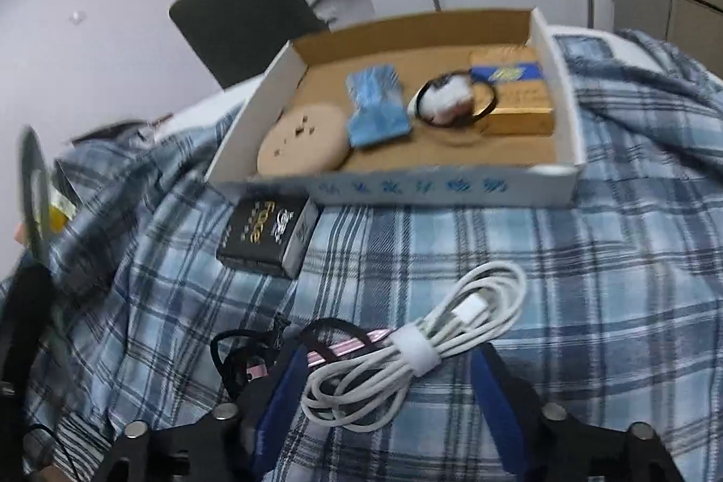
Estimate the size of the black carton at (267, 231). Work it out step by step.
Physical size ~ 5.3 cm
Endpoints: (254, 272), (280, 194)
Apparent size = sqrt((280 - 254)**2 + (272 - 194)**2) = 82 px
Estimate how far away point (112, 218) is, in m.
0.242
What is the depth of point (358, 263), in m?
0.187
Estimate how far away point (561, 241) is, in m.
0.156
